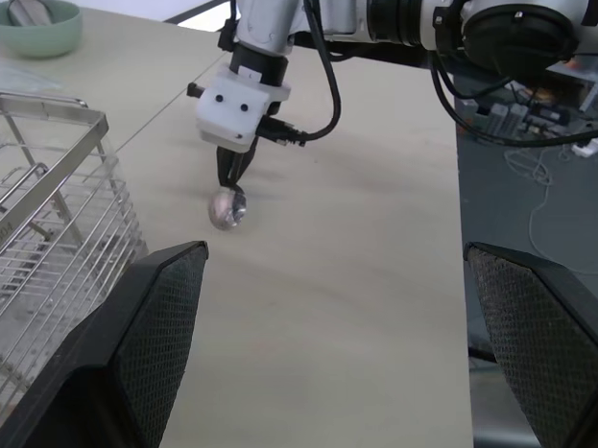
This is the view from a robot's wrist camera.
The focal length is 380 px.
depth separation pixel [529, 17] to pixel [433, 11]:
47 millimeters
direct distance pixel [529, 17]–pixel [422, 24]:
77 millimeters
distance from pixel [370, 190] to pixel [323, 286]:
140 millimeters
